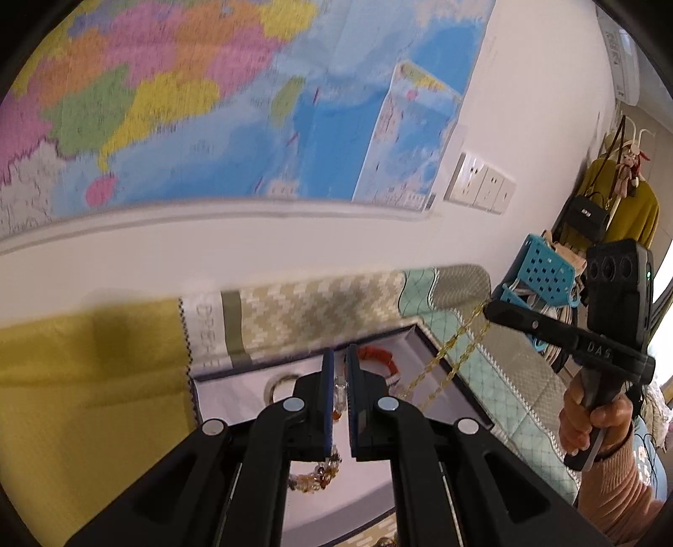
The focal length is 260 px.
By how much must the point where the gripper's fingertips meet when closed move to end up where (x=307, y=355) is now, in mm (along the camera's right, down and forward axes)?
(-33, 37, 145)

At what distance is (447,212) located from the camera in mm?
406

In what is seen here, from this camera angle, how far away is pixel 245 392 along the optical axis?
237 mm

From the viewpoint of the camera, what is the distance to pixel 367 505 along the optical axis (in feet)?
0.592

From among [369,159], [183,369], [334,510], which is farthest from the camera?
[369,159]

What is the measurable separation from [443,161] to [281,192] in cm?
24.5

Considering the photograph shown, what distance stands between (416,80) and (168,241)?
330 millimetres

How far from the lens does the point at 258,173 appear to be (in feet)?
0.736

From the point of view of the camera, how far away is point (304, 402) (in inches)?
3.16

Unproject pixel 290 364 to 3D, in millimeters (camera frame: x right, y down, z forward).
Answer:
(-52, 80, 269)

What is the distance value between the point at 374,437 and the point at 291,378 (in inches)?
8.35

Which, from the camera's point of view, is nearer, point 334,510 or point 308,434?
point 308,434

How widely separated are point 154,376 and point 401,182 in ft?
1.261

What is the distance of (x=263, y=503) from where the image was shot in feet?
0.135

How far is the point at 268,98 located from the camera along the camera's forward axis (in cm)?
17.6

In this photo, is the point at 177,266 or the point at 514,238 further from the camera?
the point at 514,238

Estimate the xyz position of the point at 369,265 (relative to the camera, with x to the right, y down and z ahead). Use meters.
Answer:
(0.048, -0.039, 0.395)

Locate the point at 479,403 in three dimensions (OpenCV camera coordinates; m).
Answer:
(0.181, 0.144, 0.271)

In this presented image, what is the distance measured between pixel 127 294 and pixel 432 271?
19.47 inches

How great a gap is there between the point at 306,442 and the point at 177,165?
233 mm

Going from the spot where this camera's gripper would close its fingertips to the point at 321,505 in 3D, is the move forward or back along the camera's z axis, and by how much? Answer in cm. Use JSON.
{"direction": "forward", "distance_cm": 4.2}

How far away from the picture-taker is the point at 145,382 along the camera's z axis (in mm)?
208

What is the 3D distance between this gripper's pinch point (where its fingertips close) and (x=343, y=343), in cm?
16.9

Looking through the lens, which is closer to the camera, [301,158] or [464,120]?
[301,158]

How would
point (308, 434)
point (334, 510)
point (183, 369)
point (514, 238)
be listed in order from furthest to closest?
1. point (514, 238)
2. point (183, 369)
3. point (334, 510)
4. point (308, 434)

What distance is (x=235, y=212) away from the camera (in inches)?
9.43

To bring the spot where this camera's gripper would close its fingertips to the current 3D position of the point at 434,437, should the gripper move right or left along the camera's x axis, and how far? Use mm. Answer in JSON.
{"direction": "right", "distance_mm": 28}
